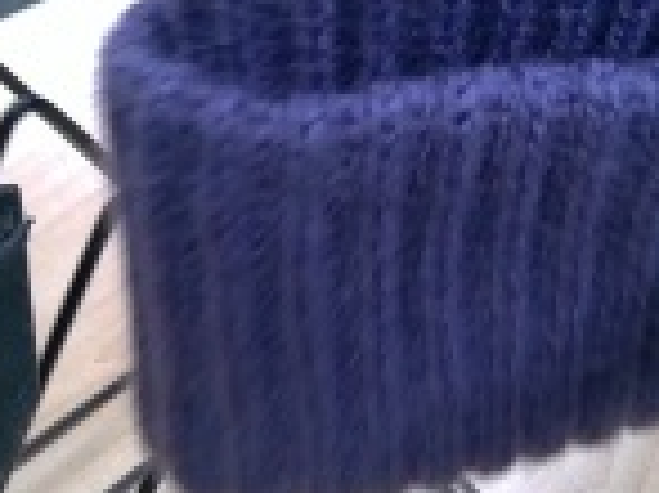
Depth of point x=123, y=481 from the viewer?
325 millimeters
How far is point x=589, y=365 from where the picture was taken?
111 millimeters
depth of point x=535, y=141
91 millimeters
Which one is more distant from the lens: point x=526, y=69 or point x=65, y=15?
point x=65, y=15
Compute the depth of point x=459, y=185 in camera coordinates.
92 millimeters
